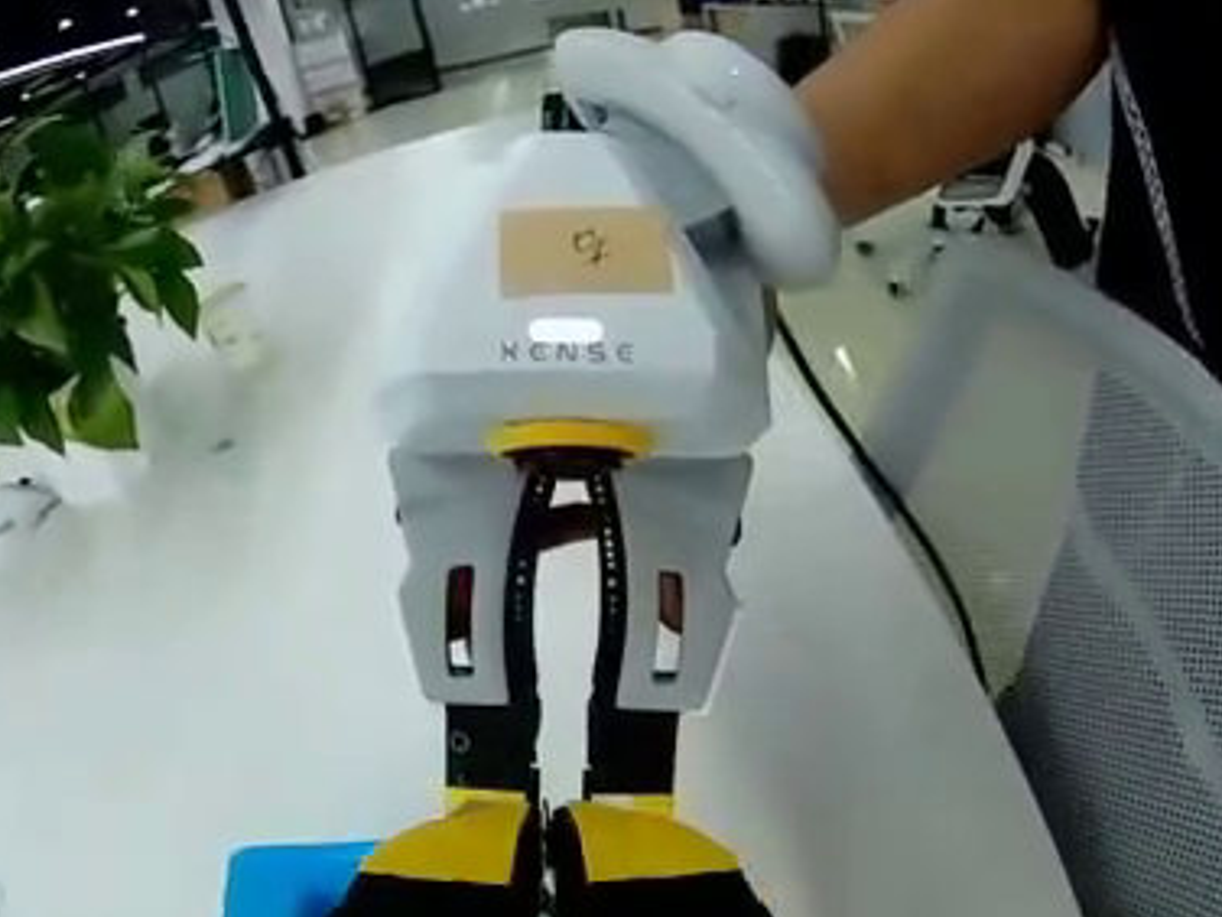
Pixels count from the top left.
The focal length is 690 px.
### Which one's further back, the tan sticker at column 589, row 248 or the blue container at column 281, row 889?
the blue container

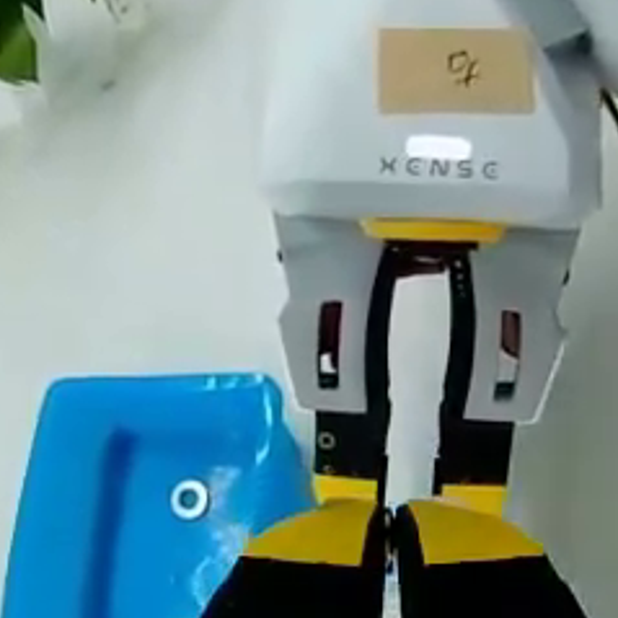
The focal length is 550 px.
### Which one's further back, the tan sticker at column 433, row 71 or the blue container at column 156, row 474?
the blue container

